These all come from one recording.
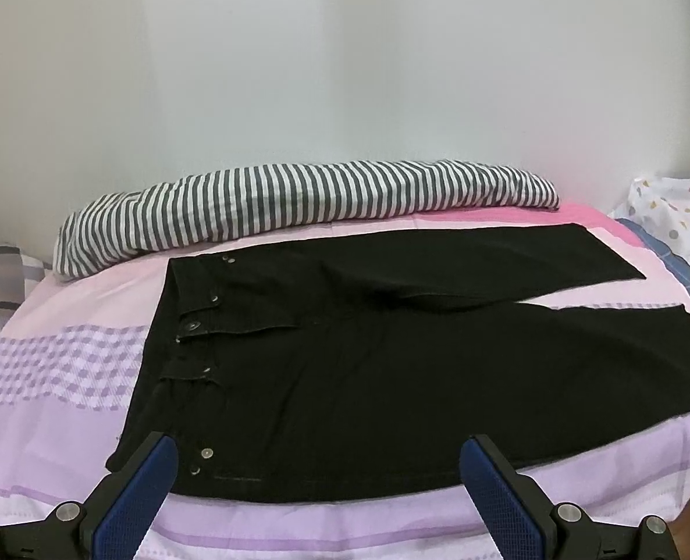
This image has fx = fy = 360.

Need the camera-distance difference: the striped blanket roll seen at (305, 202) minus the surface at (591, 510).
It's 38.2 cm deeper.
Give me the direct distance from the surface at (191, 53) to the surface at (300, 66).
They're about 21.2 cm apart.
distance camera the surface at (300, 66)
Looks like 59.7 cm.
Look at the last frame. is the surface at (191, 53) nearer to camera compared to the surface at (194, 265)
No.
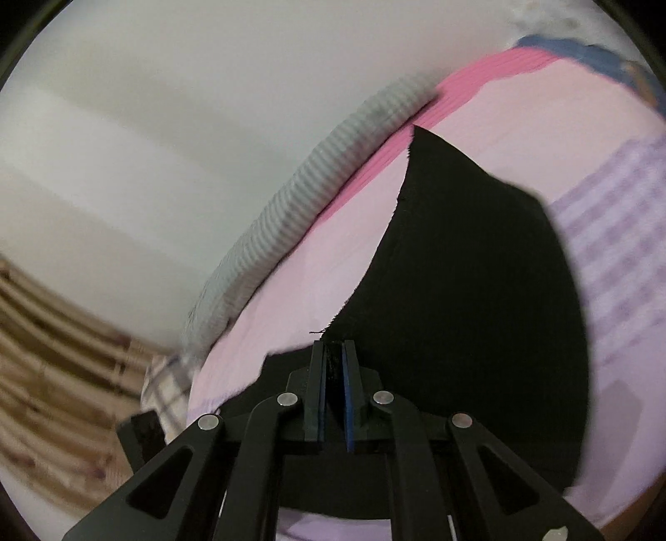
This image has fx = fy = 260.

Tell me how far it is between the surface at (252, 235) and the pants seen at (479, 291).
About 48.6 cm.
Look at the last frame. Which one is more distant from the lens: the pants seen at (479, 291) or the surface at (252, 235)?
the surface at (252, 235)
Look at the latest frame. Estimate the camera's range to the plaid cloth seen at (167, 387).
76.0 cm or so.
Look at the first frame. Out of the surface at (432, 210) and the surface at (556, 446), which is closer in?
The surface at (556, 446) is the nearer one.
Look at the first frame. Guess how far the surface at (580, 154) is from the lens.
Looks like 72.7 cm.
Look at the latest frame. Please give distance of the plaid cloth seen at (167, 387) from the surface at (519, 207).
Approximately 107.4 cm.
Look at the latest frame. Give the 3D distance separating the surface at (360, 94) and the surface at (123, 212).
Straight line: 70.5 cm.
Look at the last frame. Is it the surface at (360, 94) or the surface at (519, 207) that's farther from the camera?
It would be the surface at (360, 94).
